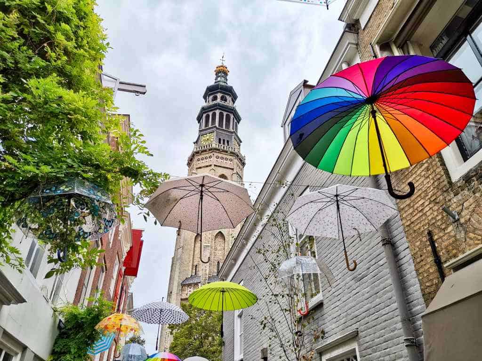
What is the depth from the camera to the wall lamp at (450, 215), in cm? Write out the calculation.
Edges: (444, 205), (458, 221)
Real span parallel to the image plane ≈ 23.5 cm
Span in pixels = √((458 − 444)² + (221 − 205)²) = 21 px
Focal length ≈ 320 px
Distance from the camera = focal length × real span / span in pixels = 320 × 23.5 / 21 = 358.1 cm
